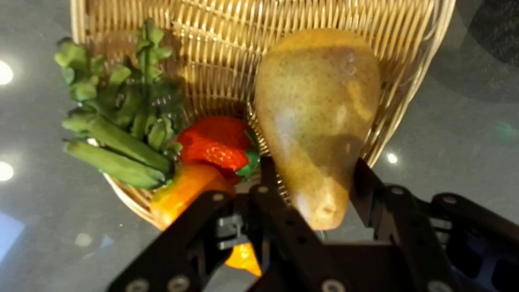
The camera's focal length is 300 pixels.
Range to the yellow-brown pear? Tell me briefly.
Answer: Relative to the camera, the yellow-brown pear sits at a depth of 0.130 metres.
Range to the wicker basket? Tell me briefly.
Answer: Relative to the camera, the wicker basket sits at a depth of 0.176 metres.
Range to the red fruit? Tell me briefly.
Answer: Relative to the camera, the red fruit sits at a depth of 0.163 metres.
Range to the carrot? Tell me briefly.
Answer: Relative to the camera, the carrot sits at a depth of 0.138 metres.
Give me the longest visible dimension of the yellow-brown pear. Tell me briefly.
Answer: The longest side of the yellow-brown pear is approximately 0.080 metres.
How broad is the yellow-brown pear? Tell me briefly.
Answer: Edge to edge, the yellow-brown pear spans 0.055 metres.
